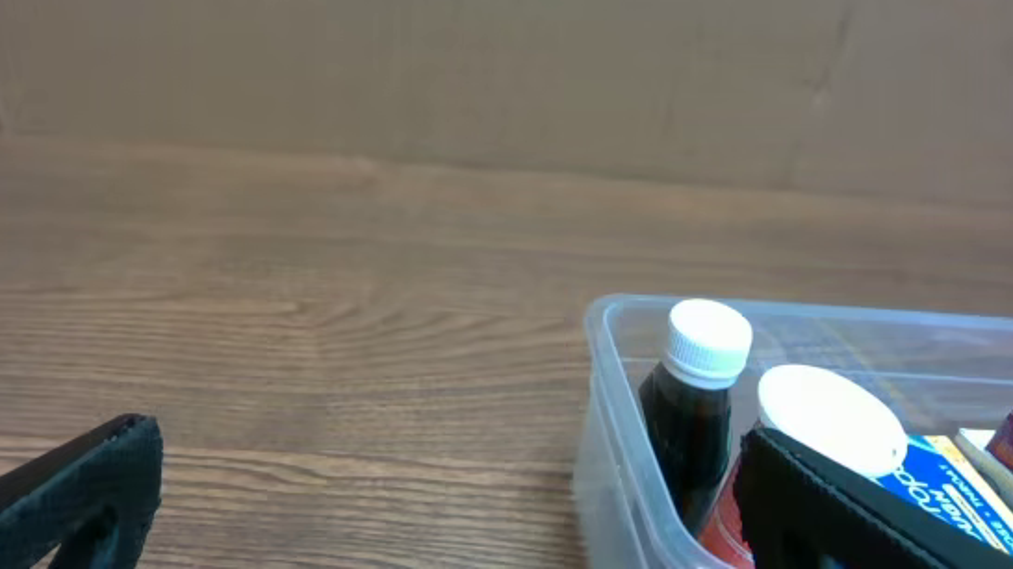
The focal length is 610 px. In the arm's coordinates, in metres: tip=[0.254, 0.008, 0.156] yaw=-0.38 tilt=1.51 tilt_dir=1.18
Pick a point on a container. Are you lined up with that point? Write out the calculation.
Container: at (947, 366)
Going straight down, the gripper lands: below the picture
Error right in the picture ≈ 0.238 m
Error up in the picture ≈ 0.140 m
Picture right, in the arm's axes = (cos(yaw), sin(yaw)) = (cos(-0.38), sin(-0.38)) = (0.929, -0.371)
Picture up, in the arm's axes = (-sin(yaw), cos(yaw)) = (0.371, 0.929)
Move = error right × picture right + error up × picture up = 0.238 × (0.929, -0.371) + 0.140 × (0.371, 0.929) = (0.273, 0.042) m
Goal = tip + move = (0.254, 0.008) + (0.273, 0.042) = (0.527, 0.050) m
Length of the move = √(0.273² + 0.042²) = 0.276 m
Lined up (within 0.02 m)? 0.276 ≥ 0.02, so no
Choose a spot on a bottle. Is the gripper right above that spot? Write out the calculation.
Bottle: at (691, 380)
Going straight down, the gripper lands: below the picture
Error right in the picture ≈ 0.096 m
Error up in the picture ≈ 0.097 m
Picture right, in the arm's axes = (cos(yaw), sin(yaw)) = (cos(-0.38), sin(-0.38)) = (0.929, -0.371)
Picture up, in the arm's axes = (-sin(yaw), cos(yaw)) = (0.371, 0.929)
Move = error right × picture right + error up × picture up = 0.096 × (0.929, -0.371) + 0.097 × (0.371, 0.929) = (0.125, 0.054) m
Goal = tip + move = (0.254, 0.008) + (0.125, 0.054) = (0.379, 0.062) m
Length of the move = √(0.125² + 0.054²) = 0.136 m
Lined up (within 0.02 m)? 0.136 ≥ 0.02, so no
